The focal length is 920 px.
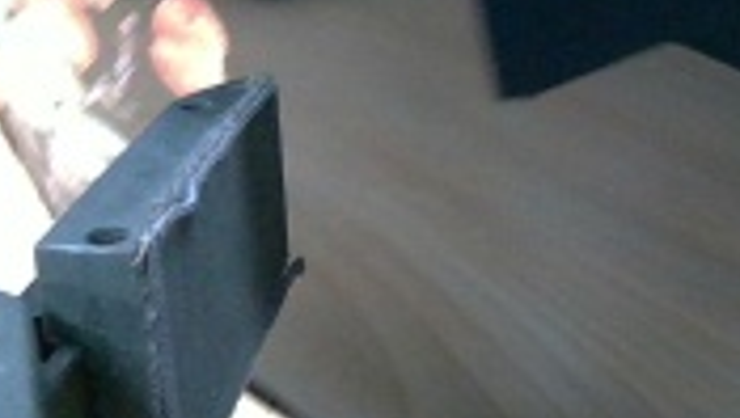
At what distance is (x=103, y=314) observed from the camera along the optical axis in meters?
0.074

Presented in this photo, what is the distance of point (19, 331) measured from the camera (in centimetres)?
7.1

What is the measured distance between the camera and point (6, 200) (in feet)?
0.783

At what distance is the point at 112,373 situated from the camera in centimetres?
7.7

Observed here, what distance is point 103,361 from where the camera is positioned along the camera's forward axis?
76 millimetres

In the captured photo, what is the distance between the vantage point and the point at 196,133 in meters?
0.091

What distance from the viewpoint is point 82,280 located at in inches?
2.89
